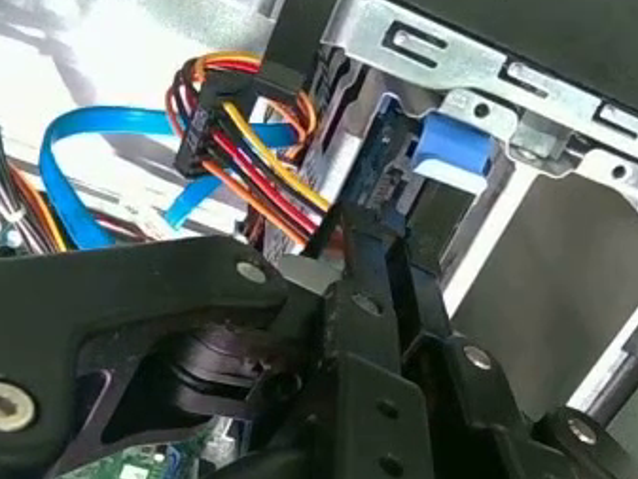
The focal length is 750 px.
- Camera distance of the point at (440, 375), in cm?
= 12.1
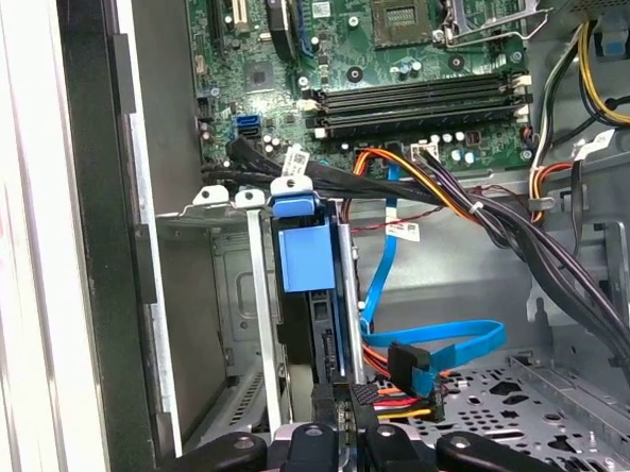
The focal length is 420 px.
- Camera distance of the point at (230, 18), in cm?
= 30.8
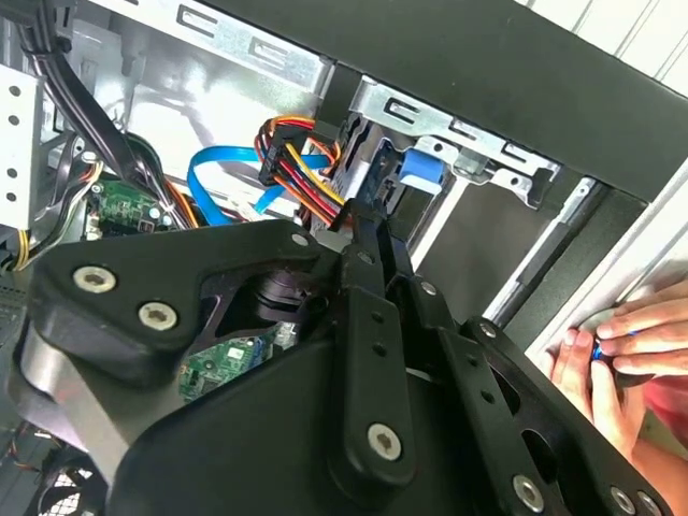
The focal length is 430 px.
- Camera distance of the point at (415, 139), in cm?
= 16.3
